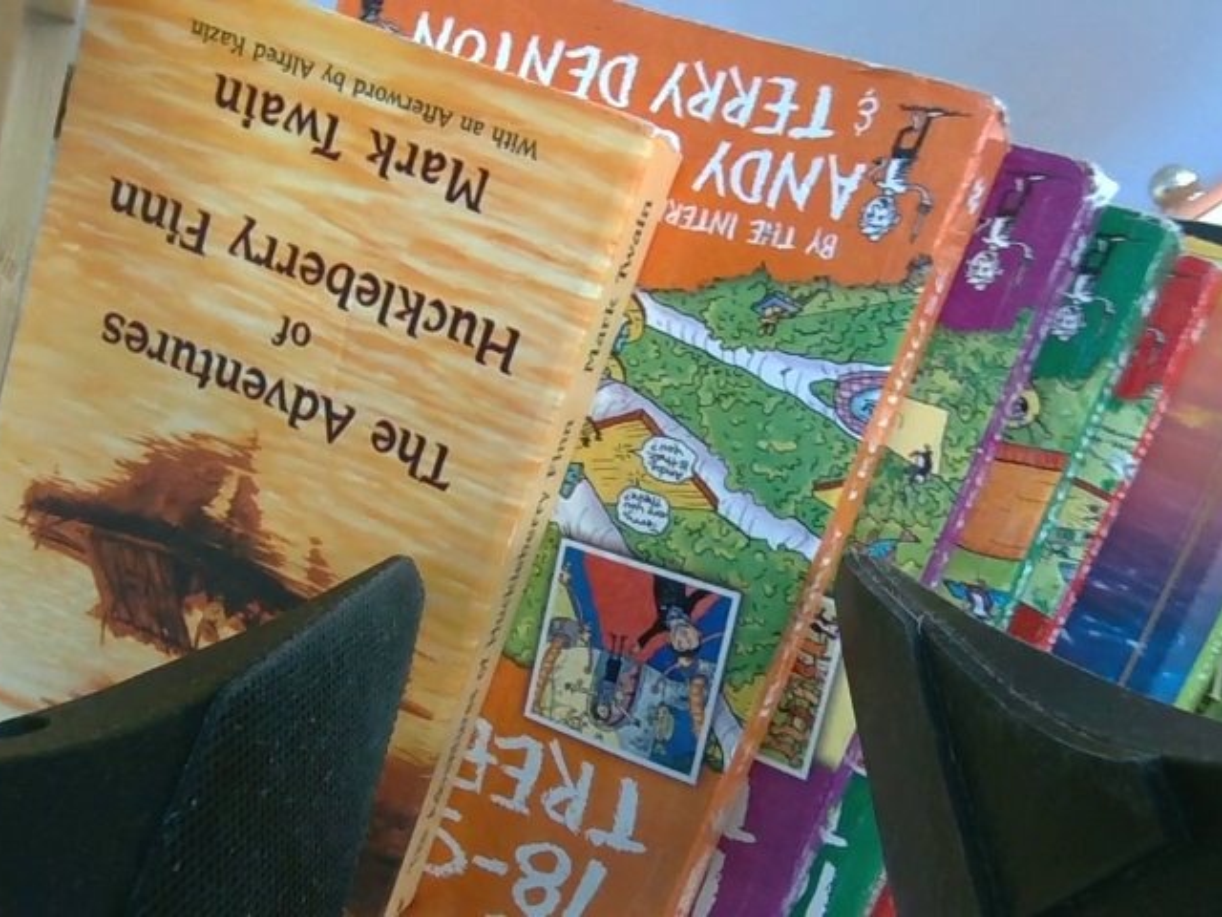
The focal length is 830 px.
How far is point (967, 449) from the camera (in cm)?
15.7
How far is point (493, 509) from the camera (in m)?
0.15
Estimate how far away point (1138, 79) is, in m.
0.49
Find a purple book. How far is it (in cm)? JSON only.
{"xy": [1049, 191], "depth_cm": 15.1}
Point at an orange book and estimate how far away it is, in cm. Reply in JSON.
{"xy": [329, 295], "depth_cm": 14.7}
